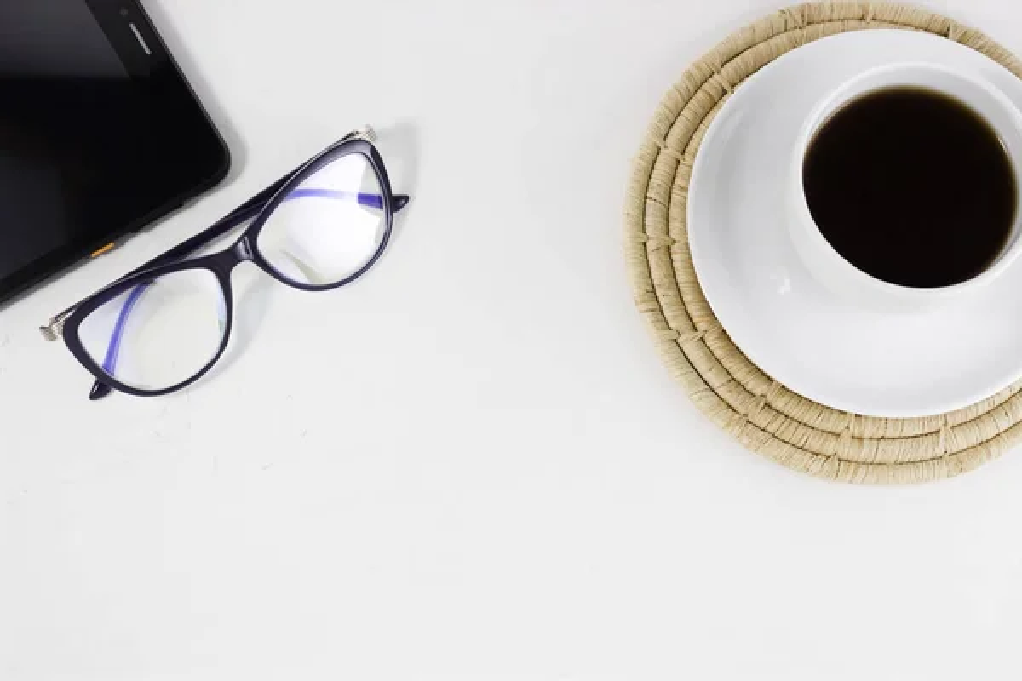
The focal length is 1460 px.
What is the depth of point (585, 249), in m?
0.57
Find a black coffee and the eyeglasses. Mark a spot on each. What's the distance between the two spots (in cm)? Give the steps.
Black coffee: at (912, 188), depth ≈ 47.9 cm
Eyeglasses: at (196, 290), depth ≈ 57.9 cm
Difference in the image plane ≈ 25.8 cm
Depth difference = 57.9 − 47.9 = 10.0 cm
Total distance = √(difference in the image plane² + depth difference²) = √(25.8² + 10.0²) = 27.7 cm
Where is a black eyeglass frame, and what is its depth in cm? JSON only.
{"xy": [223, 261], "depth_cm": 57.0}
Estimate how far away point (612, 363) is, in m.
0.57
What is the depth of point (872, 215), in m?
0.48
